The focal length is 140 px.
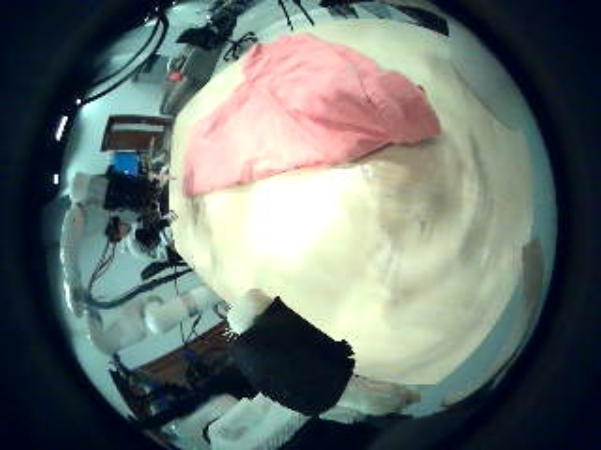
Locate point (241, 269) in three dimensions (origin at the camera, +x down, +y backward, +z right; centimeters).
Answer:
(11.6, -31.9, -13.2)

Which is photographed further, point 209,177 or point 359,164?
point 209,177

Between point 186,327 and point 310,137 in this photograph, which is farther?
point 186,327

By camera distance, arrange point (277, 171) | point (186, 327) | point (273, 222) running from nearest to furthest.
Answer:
point (277, 171) < point (273, 222) < point (186, 327)

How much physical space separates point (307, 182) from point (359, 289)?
17.4 cm

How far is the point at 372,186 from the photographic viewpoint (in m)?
0.16

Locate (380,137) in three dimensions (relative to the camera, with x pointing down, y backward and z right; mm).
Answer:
(-80, -110, 81)

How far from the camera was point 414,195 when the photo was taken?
13.3 cm

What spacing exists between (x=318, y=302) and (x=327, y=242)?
0.370 ft

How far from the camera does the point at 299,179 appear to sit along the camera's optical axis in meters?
0.21

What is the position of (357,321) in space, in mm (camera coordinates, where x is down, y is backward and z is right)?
(164, -188, 101)

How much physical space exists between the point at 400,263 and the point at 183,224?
2.336ft

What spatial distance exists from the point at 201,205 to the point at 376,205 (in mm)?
445

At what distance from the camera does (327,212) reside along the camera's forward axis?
0.19 m

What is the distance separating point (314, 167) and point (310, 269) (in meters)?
0.15

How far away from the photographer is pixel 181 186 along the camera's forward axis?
1.538 feet

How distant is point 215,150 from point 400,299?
45.8 centimetres

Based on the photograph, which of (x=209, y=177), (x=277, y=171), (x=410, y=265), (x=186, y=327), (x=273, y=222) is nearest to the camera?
(x=410, y=265)

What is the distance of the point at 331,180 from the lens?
0.599ft

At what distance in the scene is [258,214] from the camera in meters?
0.26

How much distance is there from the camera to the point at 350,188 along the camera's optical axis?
0.563ft

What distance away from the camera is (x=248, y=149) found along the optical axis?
0.729 feet

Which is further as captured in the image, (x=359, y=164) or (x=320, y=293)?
(x=320, y=293)
